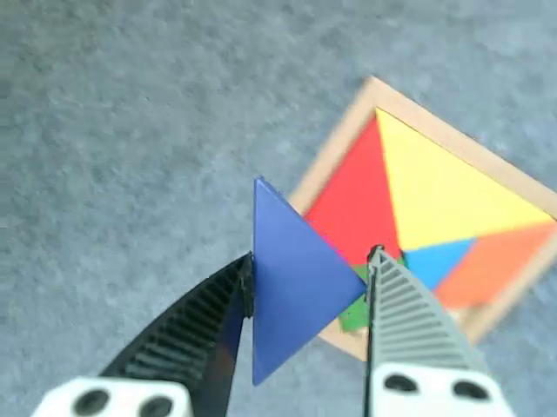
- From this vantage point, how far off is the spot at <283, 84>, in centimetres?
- 18.0 cm
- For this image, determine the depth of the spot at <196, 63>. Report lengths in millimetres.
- 181 mm
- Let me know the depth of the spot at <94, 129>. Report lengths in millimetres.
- 194 mm
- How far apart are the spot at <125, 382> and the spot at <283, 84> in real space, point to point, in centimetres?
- 14.2 cm
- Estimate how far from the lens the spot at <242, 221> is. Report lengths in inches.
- 7.9 in
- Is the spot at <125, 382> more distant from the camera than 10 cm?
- no
